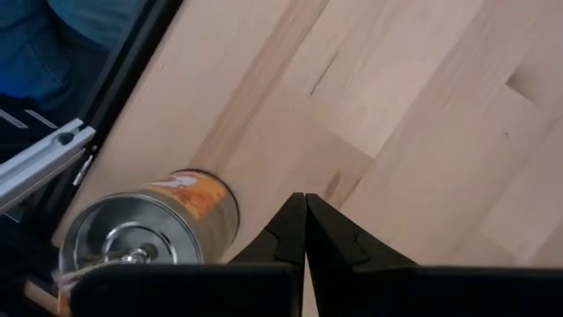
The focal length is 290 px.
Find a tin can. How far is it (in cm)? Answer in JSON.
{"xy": [167, 223], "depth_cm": 14.7}
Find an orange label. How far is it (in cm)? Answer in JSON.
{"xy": [188, 186], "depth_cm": 18.3}
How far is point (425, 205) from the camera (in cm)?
22.2
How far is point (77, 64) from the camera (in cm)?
43.4
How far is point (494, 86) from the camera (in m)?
0.211
